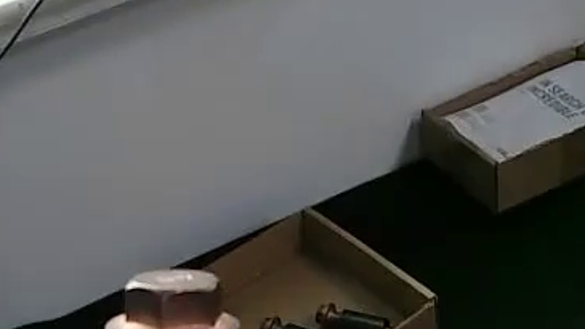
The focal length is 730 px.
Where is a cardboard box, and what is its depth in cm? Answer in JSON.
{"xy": [505, 183], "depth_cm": 58.8}
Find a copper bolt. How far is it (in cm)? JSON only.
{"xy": [173, 321], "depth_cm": 11.9}
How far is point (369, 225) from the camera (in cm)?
63.5
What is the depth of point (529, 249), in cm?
57.3
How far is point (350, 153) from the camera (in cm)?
62.9
